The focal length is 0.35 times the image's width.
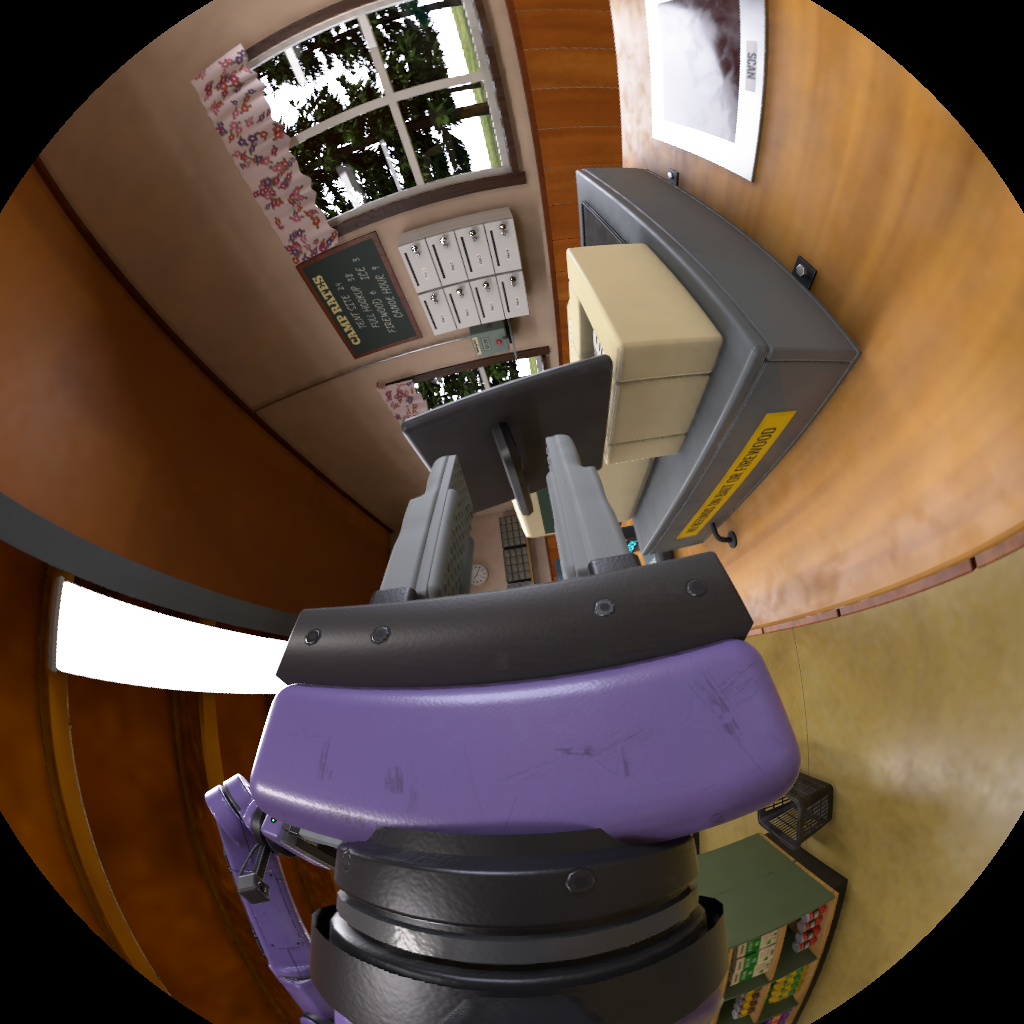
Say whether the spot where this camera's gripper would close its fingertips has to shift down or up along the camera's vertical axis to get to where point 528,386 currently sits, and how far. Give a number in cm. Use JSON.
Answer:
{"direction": "up", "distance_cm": 4.8}

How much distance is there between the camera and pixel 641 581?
63mm

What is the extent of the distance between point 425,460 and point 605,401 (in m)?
0.112

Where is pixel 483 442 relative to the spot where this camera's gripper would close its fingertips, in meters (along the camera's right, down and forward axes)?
(-0.015, -0.024, 0.051)

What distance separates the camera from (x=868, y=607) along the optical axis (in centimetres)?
18.3

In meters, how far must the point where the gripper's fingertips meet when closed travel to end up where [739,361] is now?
0.145

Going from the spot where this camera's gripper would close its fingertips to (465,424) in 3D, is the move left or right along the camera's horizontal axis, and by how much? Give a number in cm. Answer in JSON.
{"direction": "left", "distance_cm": 2.3}

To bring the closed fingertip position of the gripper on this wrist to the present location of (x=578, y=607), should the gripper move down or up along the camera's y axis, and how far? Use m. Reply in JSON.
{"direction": "down", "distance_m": 0.034}

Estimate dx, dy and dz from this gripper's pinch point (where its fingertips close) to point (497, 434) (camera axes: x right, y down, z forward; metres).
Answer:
(-0.006, -0.025, 0.038)

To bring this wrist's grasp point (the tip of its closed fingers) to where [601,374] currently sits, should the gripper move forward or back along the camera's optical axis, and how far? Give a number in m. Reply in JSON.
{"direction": "forward", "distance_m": 0.026}

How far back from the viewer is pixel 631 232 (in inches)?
9.21

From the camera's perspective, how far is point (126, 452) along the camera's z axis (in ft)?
3.746

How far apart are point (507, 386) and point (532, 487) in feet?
0.352

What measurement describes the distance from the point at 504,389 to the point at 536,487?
0.359 feet

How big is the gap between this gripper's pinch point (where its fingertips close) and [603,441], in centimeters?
11.6

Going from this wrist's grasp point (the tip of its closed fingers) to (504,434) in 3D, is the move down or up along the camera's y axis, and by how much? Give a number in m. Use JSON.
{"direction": "up", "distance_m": 0.025}

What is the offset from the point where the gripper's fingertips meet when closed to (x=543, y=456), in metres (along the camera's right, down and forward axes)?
(0.023, -0.021, 0.084)

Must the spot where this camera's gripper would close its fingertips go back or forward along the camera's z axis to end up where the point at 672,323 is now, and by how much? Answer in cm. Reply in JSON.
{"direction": "forward", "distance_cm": 2.0}

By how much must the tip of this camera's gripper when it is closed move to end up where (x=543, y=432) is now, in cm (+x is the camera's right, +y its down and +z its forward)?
(2.1, -3.2, 6.0)

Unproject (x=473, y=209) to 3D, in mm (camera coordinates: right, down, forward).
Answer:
(-192, -1507, 1326)
